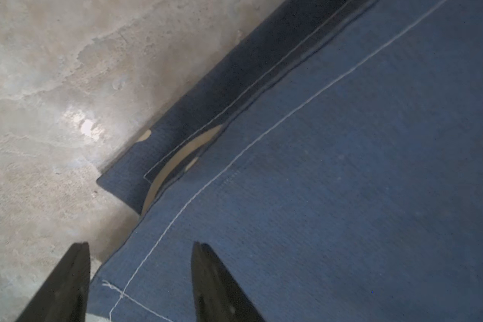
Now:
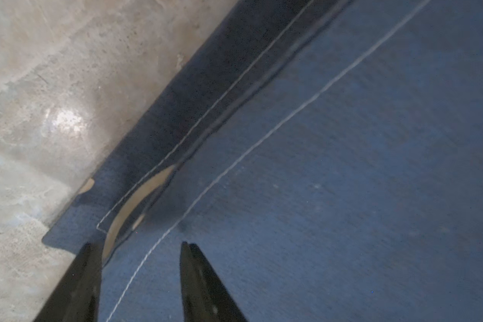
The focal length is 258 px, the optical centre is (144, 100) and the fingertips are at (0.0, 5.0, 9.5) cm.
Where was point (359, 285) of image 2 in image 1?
[367, 259]
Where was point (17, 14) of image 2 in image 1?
out of view
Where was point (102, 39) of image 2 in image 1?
[179, 10]
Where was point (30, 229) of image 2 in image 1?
[84, 173]
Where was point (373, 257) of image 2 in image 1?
[381, 233]
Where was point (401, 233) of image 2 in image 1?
[408, 212]
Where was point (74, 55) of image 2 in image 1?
[154, 21]
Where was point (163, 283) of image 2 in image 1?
[195, 234]
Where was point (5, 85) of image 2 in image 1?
[92, 40]
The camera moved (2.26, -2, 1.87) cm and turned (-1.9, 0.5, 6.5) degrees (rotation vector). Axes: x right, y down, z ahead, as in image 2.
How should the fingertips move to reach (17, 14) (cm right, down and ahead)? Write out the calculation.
Same point in image 1: out of view, so can't triangulate
Depth by eye ~ 8.2 cm
Right of the camera = (x - centre x) * depth / focal length = (17 - 144) * 8.2 / 258 = -4.0 cm
Down from the camera = (y - centre y) * depth / focal length = (14 - 100) * 8.2 / 258 = -2.7 cm
From the fingertips = (right, down, depth) - fingertips = (-4.0, -2.7, 8.2) - (0.0, 5.0, 9.5) = (-4.0, -7.7, -1.3) cm
Between the fingers? no
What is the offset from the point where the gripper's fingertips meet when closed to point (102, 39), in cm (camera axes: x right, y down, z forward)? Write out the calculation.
Same point in image 1: (179, 10)
Lens distortion: small
With the camera's turn undone = (179, 10) rotated by (1.9, -0.5, -6.5) degrees = (166, -3)
Parallax in x = 166 - 102 = 64 px
Pixels from centre = 166 - 144 = 22 px
Depth = (focal length * move right - pixels from centre * move ahead) / parallax = (258 * 2.26 - 22 * 1.87) / 64 = (583.08 - 41.14) / 64 = 541.94 / 64 = 8.5 cm
Right of the camera = (x - centre x) * depth / focal length = (102 - 144) * 8.5 / 258 = -1.4 cm
Down from the camera = (y - centre y) * depth / focal length = (39 - 100) * 8.5 / 258 = -2.0 cm
From the fingertips = (right, down, depth) - fingertips = (-1.4, -2.0, 8.5) - (0.0, 5.0, 9.5) = (-1.4, -7.0, -1.0) cm
Between the fingers? no
